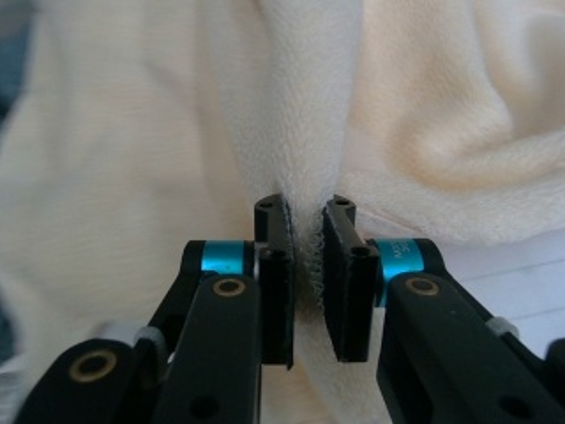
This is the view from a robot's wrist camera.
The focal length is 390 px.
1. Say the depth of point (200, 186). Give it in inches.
Approx. 7.0 inches.
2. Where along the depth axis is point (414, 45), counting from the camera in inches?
Approx. 7.4 inches.
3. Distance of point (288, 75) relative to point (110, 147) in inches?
Approx. 3.9 inches.
